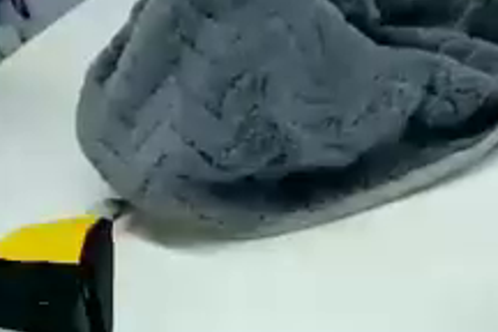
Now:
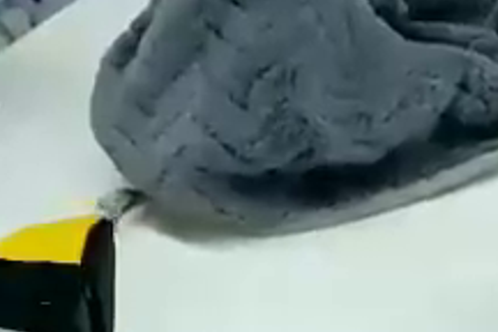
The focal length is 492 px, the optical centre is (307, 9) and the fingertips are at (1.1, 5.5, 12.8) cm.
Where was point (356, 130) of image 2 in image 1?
[326, 134]
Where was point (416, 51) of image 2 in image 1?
[386, 56]
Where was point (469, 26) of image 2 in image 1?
[438, 29]
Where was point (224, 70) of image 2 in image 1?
[199, 81]
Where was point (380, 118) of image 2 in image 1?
[349, 123]
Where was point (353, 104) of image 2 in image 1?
[324, 110]
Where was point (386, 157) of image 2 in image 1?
[357, 160]
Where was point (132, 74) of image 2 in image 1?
[113, 88]
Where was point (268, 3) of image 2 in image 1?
[238, 15]
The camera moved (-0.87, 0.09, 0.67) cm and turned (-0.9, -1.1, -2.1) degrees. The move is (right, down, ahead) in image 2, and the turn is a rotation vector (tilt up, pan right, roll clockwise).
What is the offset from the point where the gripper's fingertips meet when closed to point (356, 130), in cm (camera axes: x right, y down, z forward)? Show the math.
In image 1: (326, 134)
Lens distortion: small
Without the rotation = (326, 134) rotated by (0.9, 1.1, 2.1) degrees = (331, 127)
Disparity in x = 331 − 356 = -25 px
Pixels from centre = 331 − 307 = 24 px
Depth = (focal length × move right − pixels from centre × move ahead) ÷ disparity = (492 × (-0.87) − 24 × 0.67) ÷ (-25) = (-428.04 − 16.08) ÷ (-25) = -444.12 ÷ (-25) = 17.8 cm
Right of the camera = (x − centre x) × depth ÷ focal length = (356 − 307) × 17.8 ÷ 492 = 1.8 cm
Down from the camera = (y − centre y) × depth ÷ focal length = (130 − 9) × 17.8 ÷ 492 = 4.4 cm
From the fingertips = (right, down, depth) − fingertips = (1.8, 4.4, 17.8) − (1.1, 5.5, 12.8) = (0.7, -1.1, 5.0) cm
Between the fingers? no
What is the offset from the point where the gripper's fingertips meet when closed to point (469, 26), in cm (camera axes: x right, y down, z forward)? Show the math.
In image 1: (438, 29)
Lens distortion: too large to triangulate
Depth ≈ 23.4 cm
Right of the camera ≈ 8.0 cm
Down from the camera ≈ 0.9 cm
From the fingertips = (right, down, depth) − fingertips = (8.0, 0.9, 23.4) − (1.1, 5.5, 12.8) = (6.9, -4.6, 10.6) cm
Between the fingers? no
